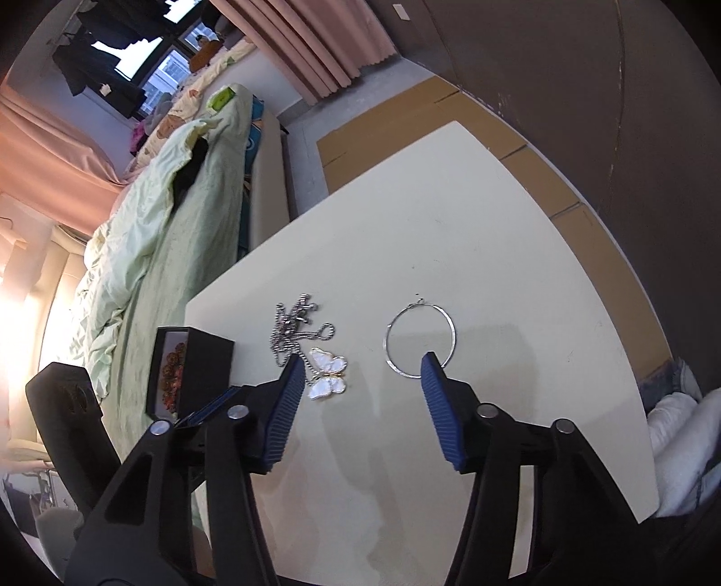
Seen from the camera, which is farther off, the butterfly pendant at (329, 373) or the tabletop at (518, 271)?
butterfly pendant
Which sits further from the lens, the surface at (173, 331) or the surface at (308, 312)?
surface at (173, 331)
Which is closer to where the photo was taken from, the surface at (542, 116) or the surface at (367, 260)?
surface at (367, 260)
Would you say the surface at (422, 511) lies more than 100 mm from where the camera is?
yes
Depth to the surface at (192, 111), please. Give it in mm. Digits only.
1193
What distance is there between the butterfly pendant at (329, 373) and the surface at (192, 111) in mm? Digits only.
1814
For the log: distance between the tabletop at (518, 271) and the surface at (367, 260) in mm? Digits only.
121
